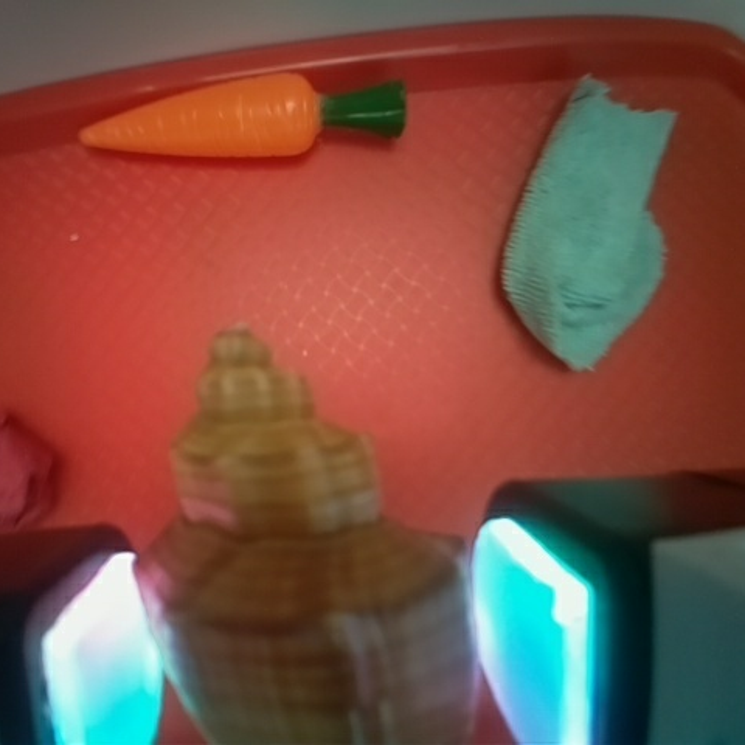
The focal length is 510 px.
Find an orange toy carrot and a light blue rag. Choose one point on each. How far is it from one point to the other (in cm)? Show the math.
Orange toy carrot: pixel (270, 115), depth: about 18.2 cm
Light blue rag: pixel (584, 244), depth: about 18.1 cm
Gap in the image plane: about 12.2 cm
Depth gap = 18.2 - 18.1 = 0.1 cm
Total distance = sqrt(gap in the image plane^2 + depth gap^2) = sqrt(12.2^2 + 0.1^2) = 12.2 cm
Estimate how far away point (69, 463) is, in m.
0.212
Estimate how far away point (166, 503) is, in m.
0.211
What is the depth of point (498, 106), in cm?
20.2
